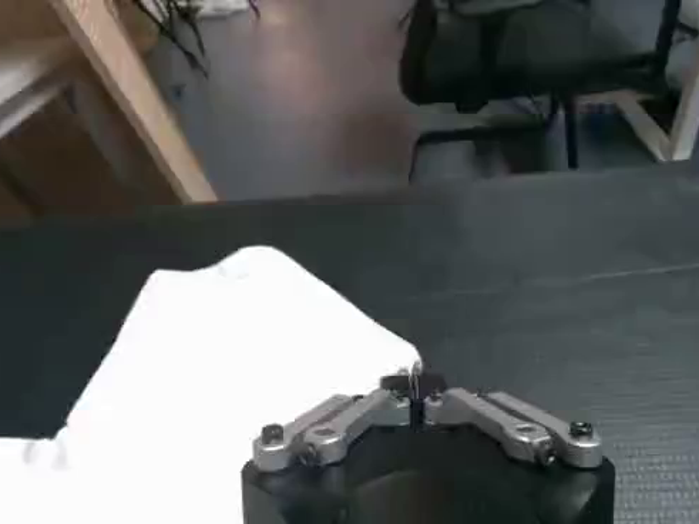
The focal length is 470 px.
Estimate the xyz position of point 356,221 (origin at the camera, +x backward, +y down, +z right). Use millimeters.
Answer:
(-324, -28, 6)

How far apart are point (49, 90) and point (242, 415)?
93.9 centimetres

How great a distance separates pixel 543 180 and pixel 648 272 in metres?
0.100

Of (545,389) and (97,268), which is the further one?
(97,268)

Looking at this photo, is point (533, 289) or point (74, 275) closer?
point (533, 289)

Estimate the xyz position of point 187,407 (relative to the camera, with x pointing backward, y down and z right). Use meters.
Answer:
(-0.247, 0.076, -0.084)

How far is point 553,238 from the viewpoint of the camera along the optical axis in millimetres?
268

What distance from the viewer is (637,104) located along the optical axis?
1.670 m

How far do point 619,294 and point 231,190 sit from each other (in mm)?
2081

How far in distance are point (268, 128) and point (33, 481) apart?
242.0cm

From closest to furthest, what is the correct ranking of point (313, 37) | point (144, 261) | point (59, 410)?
point (59, 410) → point (144, 261) → point (313, 37)

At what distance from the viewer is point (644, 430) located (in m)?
0.179

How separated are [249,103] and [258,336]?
2.755 m

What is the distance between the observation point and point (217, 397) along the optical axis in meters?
0.247

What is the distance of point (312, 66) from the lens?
3.006 m

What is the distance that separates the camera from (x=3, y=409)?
27.9 centimetres

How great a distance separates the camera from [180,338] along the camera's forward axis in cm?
28.4

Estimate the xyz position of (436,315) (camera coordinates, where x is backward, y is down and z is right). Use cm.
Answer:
(-24.9, 2.9, 4.7)

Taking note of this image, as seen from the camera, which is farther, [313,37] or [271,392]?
[313,37]

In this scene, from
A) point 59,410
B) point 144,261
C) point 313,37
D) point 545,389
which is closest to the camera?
point 545,389

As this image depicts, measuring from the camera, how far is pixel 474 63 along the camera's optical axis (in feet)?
4.208

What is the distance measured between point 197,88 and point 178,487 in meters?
3.258

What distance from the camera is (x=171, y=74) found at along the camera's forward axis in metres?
3.325
